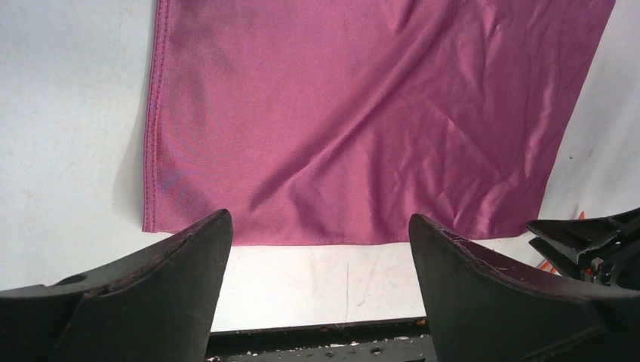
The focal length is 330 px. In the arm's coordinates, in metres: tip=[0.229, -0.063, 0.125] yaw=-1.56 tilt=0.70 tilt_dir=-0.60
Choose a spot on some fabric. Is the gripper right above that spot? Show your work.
Fabric: at (352, 113)
Spot straight below the gripper: (252, 162)
Error right in the picture ~ 0.086 m
Error up in the picture ~ 0.032 m
Picture right, in the arm's axes = (cos(yaw), sin(yaw)) = (cos(-1.56), sin(-1.56)) = (0.011, -1.000)
Picture up, in the arm's axes = (-sin(yaw), cos(yaw)) = (1.000, 0.011)
Move = error right * picture right + error up * picture up = 0.086 * (0.011, -1.000) + 0.032 * (1.000, 0.011) = (0.033, -0.086) m
New position = tip + move = (0.229, -0.063) + (0.033, -0.086) = (0.262, -0.149) m
Distance to move = sqrt(0.033**2 + (-0.086)**2) = 0.092 m
Lined up (within 0.02 m)? 0.092 >= 0.02, so no
